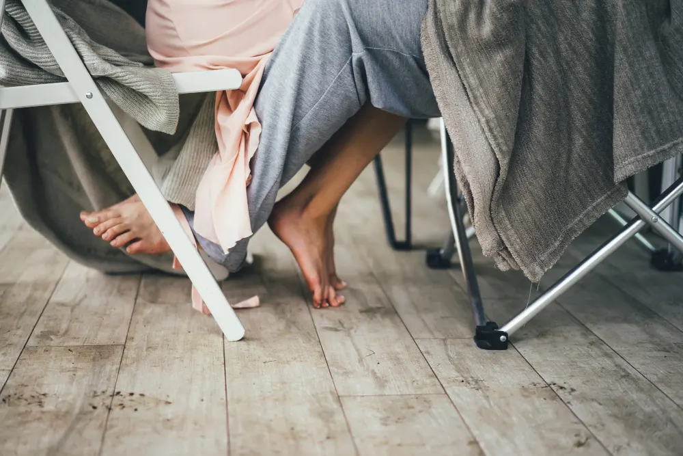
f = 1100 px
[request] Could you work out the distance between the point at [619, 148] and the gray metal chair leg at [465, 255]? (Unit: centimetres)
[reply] 33.8 centimetres
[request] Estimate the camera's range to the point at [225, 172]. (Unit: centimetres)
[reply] 167.2 centimetres
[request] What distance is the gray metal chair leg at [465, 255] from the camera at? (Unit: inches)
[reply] 70.6 inches
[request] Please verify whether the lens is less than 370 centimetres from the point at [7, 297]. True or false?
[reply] True
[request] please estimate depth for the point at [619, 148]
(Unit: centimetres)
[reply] 156.7 centimetres
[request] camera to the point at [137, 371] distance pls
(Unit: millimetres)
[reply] 1559 millimetres
